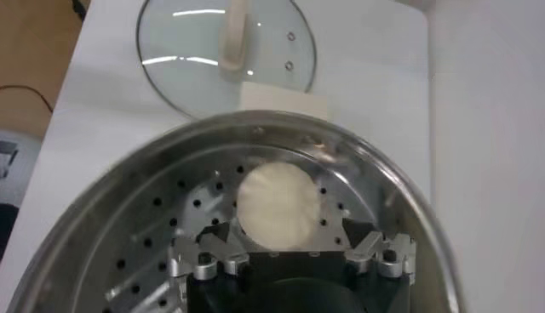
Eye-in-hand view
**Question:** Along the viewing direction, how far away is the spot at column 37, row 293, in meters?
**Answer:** 0.153 m

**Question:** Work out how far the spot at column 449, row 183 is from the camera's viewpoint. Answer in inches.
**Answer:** 18.8 in

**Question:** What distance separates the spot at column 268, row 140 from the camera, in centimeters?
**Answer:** 24.6 cm

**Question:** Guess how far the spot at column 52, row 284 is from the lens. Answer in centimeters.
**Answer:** 16.4 cm

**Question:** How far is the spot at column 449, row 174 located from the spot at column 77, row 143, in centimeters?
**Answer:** 58.0 cm

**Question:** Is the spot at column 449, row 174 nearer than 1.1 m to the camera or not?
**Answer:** Yes

